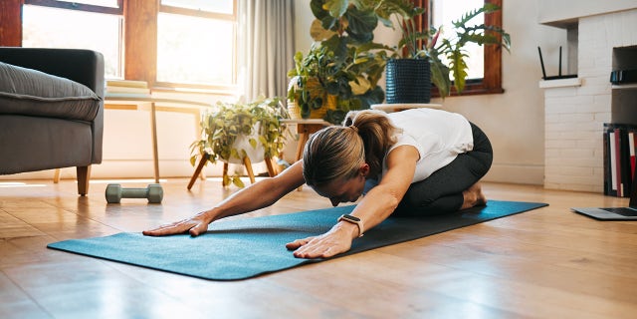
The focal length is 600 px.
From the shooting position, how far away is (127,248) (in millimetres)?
1502

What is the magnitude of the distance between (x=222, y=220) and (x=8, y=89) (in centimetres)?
101

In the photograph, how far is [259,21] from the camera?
16.3 ft

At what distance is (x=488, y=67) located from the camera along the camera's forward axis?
432cm

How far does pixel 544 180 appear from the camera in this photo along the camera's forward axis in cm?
379

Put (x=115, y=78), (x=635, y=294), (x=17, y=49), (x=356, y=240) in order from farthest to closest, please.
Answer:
(x=115, y=78) > (x=17, y=49) > (x=356, y=240) > (x=635, y=294)

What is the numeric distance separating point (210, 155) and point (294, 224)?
5.85ft

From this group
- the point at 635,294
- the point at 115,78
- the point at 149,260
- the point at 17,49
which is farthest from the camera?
the point at 115,78

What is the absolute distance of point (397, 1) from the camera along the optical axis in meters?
3.74

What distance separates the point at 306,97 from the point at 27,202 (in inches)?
65.4

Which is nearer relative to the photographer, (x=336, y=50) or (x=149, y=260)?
(x=149, y=260)

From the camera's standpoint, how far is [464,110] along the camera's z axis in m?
4.49

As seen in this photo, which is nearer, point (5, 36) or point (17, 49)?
point (17, 49)

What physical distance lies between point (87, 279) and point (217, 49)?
13.7ft

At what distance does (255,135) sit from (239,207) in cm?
183

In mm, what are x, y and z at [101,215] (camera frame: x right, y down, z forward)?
(-823, 213, 2258)

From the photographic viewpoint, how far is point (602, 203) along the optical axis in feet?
9.40

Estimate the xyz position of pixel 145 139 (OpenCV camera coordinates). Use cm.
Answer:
(-136, -16, 469)

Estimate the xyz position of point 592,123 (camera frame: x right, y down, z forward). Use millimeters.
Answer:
(1628, -216, 3541)

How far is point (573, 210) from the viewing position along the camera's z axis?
2.52 metres

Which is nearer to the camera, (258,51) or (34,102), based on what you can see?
(34,102)

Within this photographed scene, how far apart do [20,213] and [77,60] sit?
3.22ft

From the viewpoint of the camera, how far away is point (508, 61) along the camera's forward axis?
4.22 m
